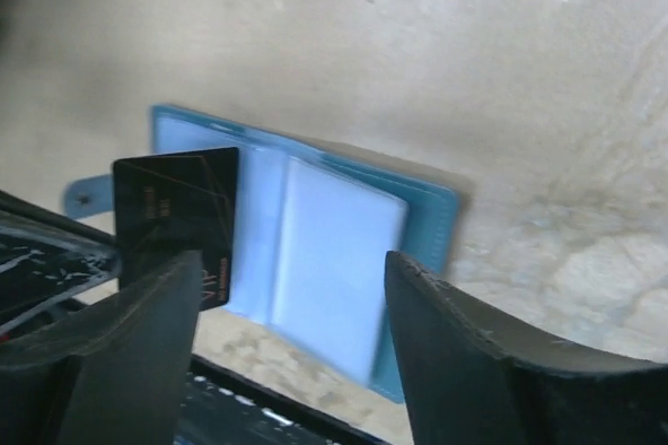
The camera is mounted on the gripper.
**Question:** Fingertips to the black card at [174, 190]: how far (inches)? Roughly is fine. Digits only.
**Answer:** 3

